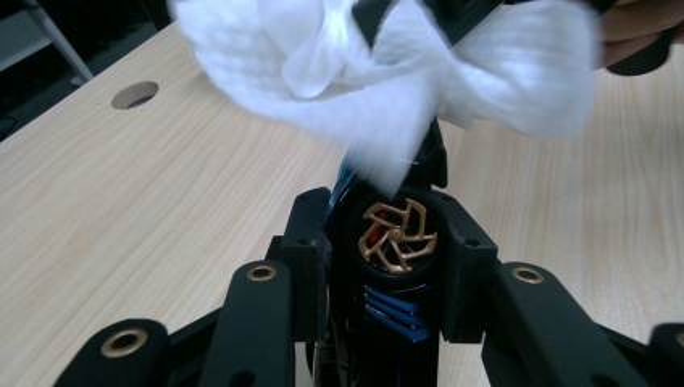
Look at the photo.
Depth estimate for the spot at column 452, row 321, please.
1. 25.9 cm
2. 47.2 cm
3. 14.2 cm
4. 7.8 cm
4. 7.8 cm
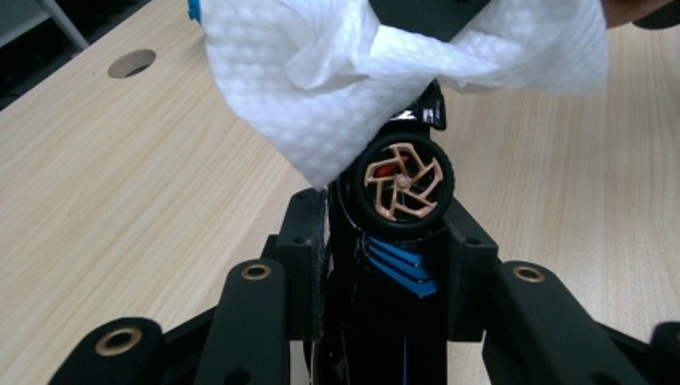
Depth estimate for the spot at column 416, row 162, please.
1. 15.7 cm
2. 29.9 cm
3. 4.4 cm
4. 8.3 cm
4. 8.3 cm
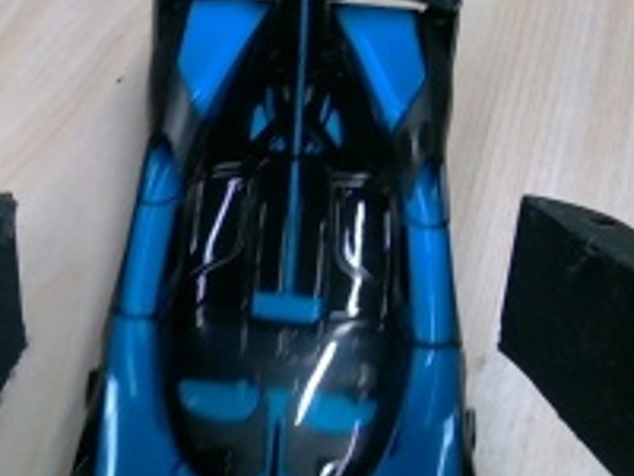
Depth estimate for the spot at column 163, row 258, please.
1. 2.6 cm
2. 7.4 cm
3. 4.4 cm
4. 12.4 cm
4. 12.4 cm
